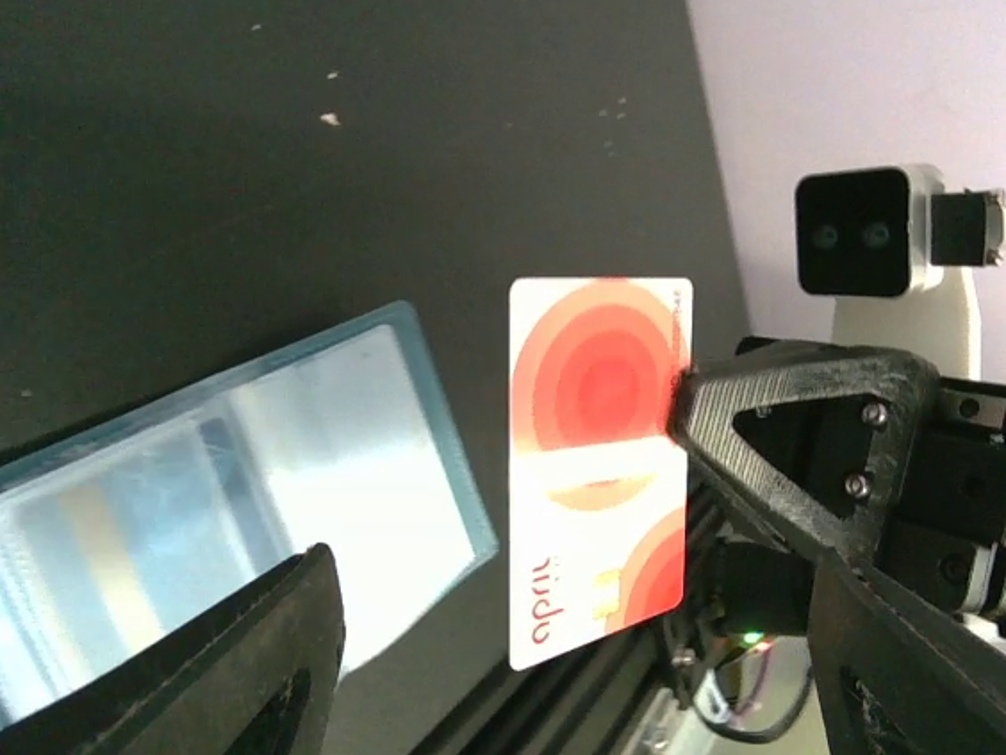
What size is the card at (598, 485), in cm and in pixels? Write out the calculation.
Actual span ≈ 9.0 cm
Edge pixels: (597, 638), (601, 280)
Span in the image = sqrt((601 - 597)^2 + (638 - 280)^2) = 358 px
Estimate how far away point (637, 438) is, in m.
0.17
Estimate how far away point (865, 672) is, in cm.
7.8
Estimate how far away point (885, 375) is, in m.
0.20
